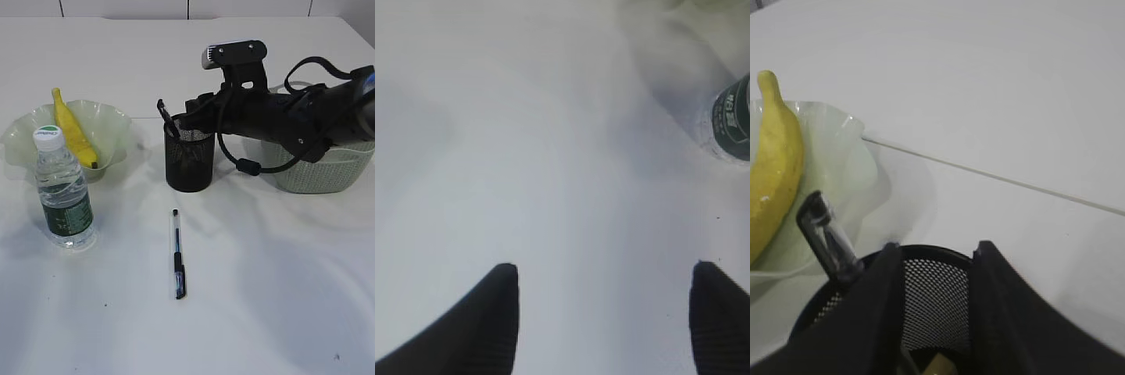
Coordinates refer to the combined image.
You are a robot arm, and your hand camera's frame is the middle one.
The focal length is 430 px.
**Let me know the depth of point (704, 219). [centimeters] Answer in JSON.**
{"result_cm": 33.0}

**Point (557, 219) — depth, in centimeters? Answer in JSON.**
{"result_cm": 32.3}

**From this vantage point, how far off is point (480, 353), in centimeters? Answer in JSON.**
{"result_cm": 9.0}

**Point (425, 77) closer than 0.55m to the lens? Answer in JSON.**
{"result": true}

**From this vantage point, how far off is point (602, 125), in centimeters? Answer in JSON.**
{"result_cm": 33.0}

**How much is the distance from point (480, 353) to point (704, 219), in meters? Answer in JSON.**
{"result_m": 0.272}

